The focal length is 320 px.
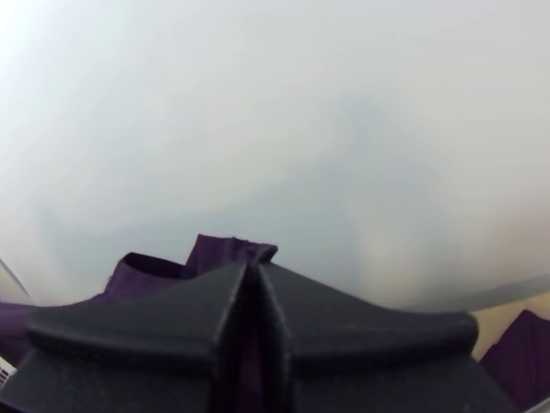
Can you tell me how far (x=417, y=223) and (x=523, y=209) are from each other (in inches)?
7.73

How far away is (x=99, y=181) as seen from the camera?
1.531 feet

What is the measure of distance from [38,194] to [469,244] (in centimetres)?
80.6

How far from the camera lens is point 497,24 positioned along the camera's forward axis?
0.824 feet

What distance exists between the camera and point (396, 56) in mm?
303

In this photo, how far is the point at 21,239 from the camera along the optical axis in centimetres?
62.6

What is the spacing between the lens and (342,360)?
39 millimetres

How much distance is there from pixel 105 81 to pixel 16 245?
0.635 m

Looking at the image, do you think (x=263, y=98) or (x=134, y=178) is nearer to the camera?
(x=263, y=98)

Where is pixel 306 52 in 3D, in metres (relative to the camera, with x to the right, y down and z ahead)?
(0.036, -0.167, 0.315)

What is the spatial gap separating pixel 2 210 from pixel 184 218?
1.776ft

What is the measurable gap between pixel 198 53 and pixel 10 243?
31.02 inches

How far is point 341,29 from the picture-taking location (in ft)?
0.965

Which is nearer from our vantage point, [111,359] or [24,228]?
[111,359]

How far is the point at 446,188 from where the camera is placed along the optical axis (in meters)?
0.394

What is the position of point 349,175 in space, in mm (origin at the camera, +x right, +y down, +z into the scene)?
(97, -39, 404)

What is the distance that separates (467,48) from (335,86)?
168 millimetres

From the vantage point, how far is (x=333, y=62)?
0.318m

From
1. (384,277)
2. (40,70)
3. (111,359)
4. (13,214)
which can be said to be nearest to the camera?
(111,359)

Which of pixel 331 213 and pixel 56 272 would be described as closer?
pixel 331 213

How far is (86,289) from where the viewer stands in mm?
695

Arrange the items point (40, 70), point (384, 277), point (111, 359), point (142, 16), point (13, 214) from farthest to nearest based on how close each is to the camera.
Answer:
point (13, 214) → point (384, 277) → point (40, 70) → point (142, 16) → point (111, 359)

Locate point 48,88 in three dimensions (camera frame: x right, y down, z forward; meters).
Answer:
(-0.346, -0.177, 0.368)
